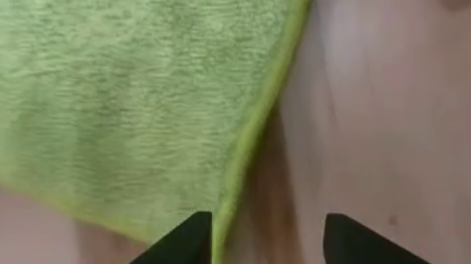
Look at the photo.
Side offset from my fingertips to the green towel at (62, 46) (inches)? 3.1 left
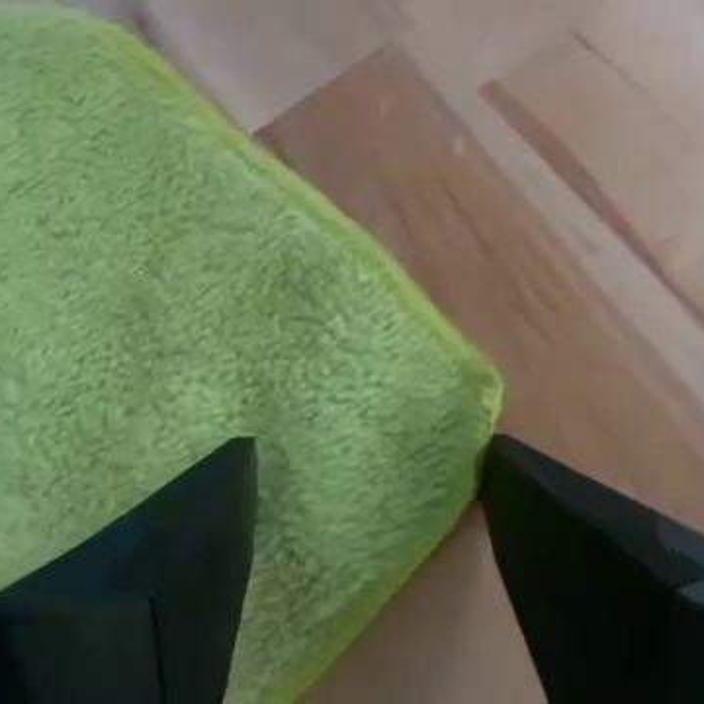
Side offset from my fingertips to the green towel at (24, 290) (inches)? 2.8 left
